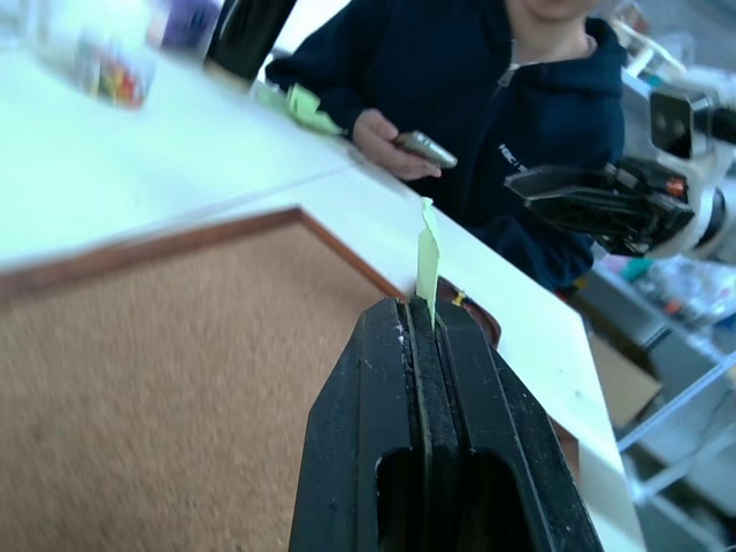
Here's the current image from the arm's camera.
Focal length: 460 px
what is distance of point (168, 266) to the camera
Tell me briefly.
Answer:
24.8 cm from the camera.
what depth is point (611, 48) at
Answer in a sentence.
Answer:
I'd say 69.8 cm.
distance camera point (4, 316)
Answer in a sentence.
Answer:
The depth is 17.4 cm.
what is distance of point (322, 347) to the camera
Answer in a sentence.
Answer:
The depth is 26.7 cm.
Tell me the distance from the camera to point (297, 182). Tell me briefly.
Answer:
About 47.4 cm.
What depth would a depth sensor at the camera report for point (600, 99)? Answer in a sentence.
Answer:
Point (600, 99) sits about 69.5 cm away.
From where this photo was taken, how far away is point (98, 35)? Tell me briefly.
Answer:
Looks like 39.0 cm.
